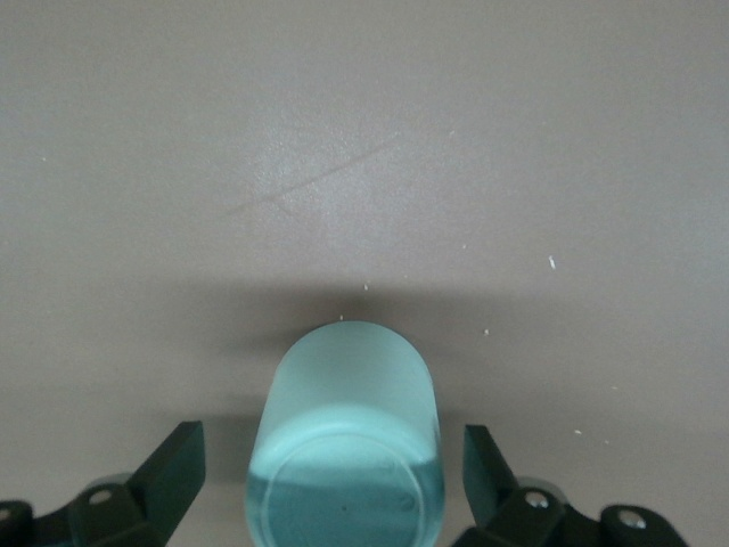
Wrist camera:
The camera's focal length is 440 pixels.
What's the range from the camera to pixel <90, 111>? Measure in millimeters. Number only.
190
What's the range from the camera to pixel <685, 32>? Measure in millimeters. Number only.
190
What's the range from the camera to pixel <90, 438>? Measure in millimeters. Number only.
200
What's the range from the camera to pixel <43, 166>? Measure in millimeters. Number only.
191
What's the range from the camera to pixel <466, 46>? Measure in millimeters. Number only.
189
